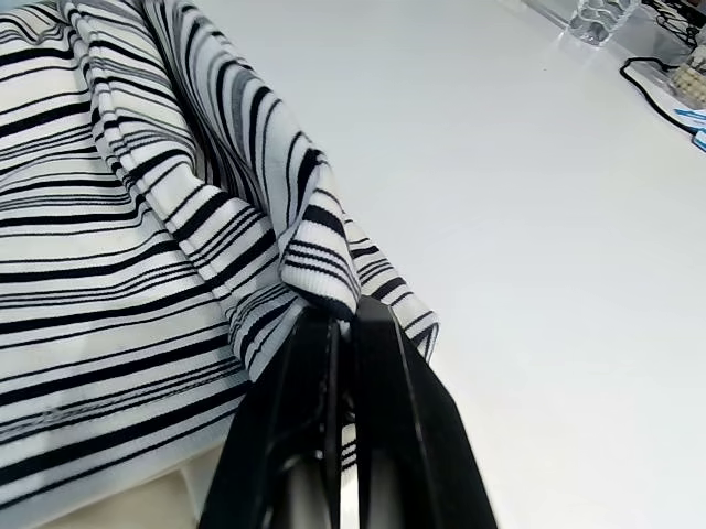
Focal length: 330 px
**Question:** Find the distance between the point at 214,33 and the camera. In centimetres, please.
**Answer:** Around 13.2 cm.

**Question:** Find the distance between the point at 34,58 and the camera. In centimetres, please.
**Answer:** Around 16.7 cm.

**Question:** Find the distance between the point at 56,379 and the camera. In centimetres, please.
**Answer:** Around 10.0 cm.

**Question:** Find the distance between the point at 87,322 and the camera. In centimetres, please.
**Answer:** Around 11.1 cm.

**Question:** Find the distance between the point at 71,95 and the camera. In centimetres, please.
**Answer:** Around 16.7 cm.

